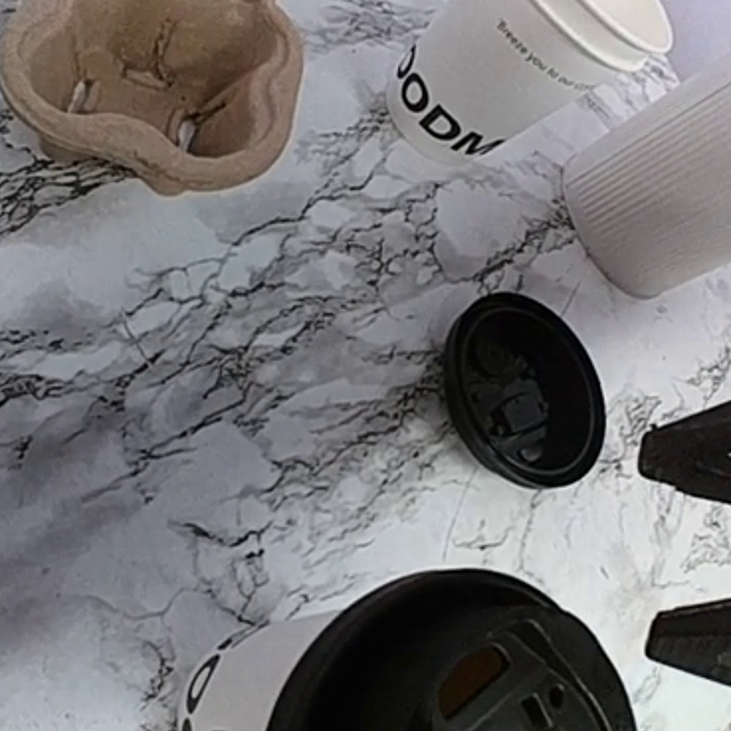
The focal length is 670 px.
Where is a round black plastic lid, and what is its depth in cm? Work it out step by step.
Pixel: (522, 381)
Edge pixels: (491, 295), (554, 485)
Span in pixels = √((554 − 491)² + (485 − 295)²) = 200 px
Physical span ≈ 8.7 cm
Distance from the camera = focal length × physical span / span in pixels = 670 × 8.7 / 200 = 29.1 cm
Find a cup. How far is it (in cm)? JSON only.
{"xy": [553, 14], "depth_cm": 22.1}
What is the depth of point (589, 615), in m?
0.300
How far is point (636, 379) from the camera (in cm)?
36.8
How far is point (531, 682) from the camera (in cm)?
11.6
